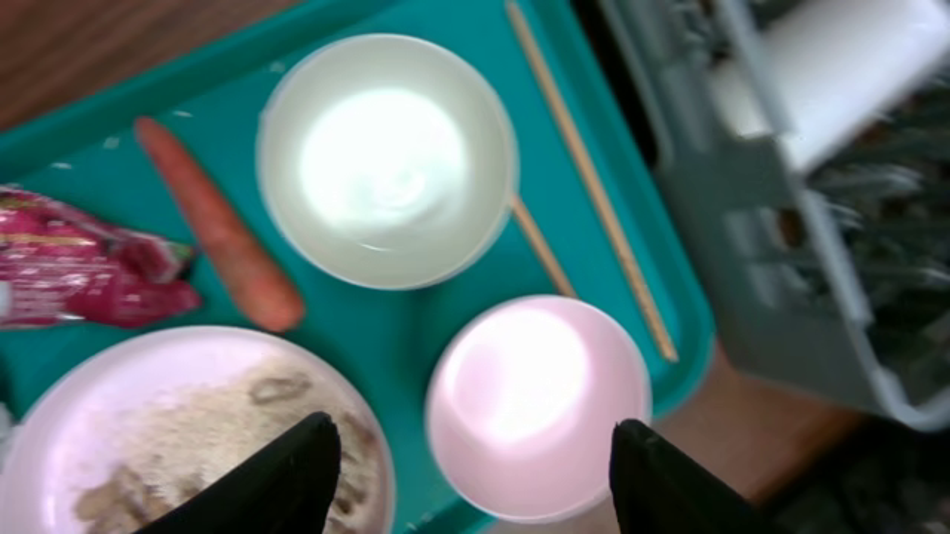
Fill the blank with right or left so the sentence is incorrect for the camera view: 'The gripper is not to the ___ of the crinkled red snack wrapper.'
Right
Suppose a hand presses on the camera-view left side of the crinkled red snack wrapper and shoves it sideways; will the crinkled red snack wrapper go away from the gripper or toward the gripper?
Toward the gripper
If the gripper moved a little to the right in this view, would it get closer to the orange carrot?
No
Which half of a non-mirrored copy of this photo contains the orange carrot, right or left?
Left
